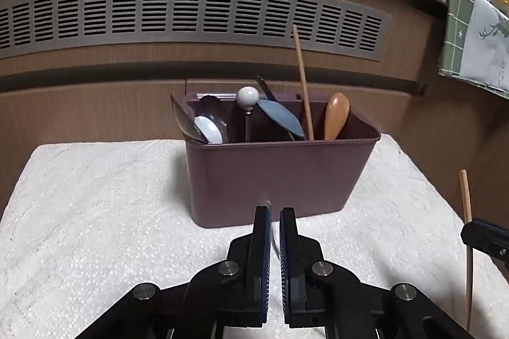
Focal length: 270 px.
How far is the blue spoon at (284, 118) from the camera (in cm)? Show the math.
Actual size ≈ 5.2 cm
Endpoints: (260, 99), (305, 134)
Size in pixels = √((305 − 260)² + (134 − 99)²) = 57 px
Distance = focal length × actual size ÷ size in pixels = 270 × 5.2 ÷ 57 = 24.6 cm
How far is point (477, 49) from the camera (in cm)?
40.0
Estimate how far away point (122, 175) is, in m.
0.282
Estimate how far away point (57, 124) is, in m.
0.286
